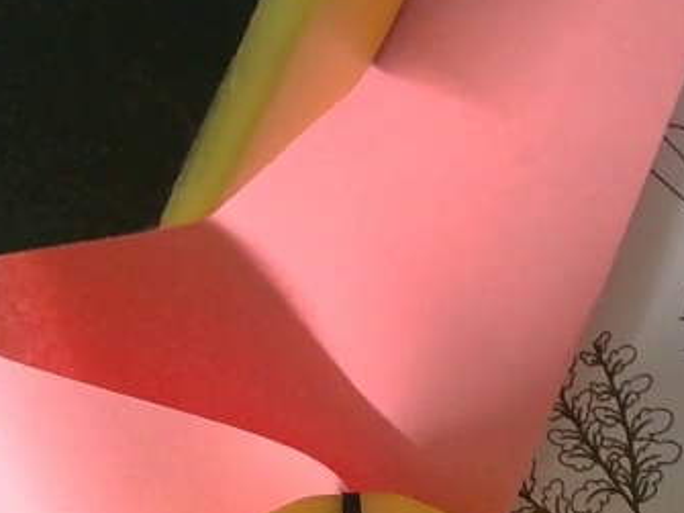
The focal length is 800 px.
Checking: how far is the spot at pixel [376, 168] from the sheet at [499, 152]?

1.5 cm.

Checking: how far is the spot at pixel [507, 434] from my camera right now?

9.7 cm.

How much distance separates the camera from the sheet at [499, 152]?

9.3 cm.

I need to know if the spot at pixel [423, 491] is closer than 14 cm to the camera.

Yep.

